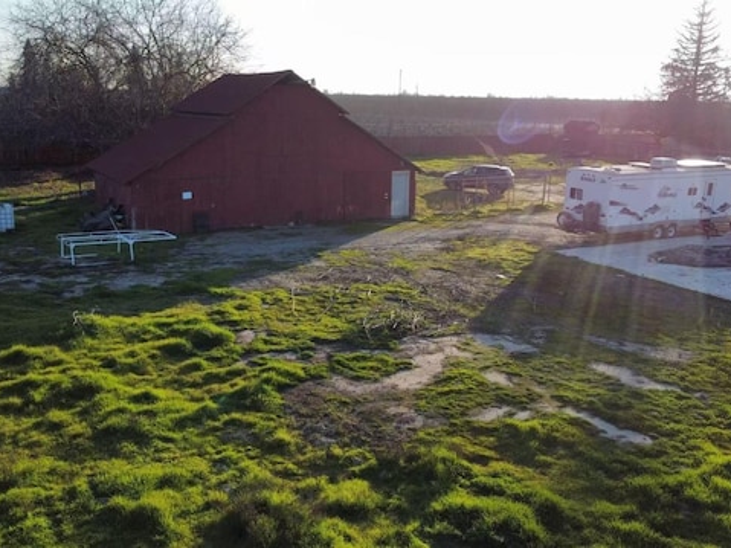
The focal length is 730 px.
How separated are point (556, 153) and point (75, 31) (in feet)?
130

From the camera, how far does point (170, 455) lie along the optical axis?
8782 millimetres

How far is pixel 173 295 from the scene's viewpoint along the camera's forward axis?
654 inches

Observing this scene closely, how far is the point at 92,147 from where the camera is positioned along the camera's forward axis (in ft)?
137

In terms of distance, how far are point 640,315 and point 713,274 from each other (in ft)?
19.7

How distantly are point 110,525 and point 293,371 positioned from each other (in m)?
4.73

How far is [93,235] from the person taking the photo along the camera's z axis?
21.3 metres

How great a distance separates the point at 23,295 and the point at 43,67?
29268 millimetres

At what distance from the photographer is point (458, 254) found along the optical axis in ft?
74.9

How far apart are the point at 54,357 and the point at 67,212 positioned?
18074mm

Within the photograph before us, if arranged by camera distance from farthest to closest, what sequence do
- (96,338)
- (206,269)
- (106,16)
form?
(106,16), (206,269), (96,338)

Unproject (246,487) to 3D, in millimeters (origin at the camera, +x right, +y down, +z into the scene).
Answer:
(-1316, 2360, 8014)

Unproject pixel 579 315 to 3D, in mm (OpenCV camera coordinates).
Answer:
(4740, 915, 16255)

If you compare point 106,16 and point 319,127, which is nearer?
point 319,127

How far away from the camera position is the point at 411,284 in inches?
720

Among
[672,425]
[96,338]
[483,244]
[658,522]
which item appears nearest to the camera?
[658,522]

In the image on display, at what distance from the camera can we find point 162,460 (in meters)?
8.65

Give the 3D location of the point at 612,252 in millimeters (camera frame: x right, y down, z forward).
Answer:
(7988, -691, 23697)

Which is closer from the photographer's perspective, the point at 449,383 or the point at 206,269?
the point at 449,383

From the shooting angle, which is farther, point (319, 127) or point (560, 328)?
point (319, 127)

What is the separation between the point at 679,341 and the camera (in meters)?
14.6

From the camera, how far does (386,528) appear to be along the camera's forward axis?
7439 mm

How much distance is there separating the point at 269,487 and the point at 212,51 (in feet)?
130
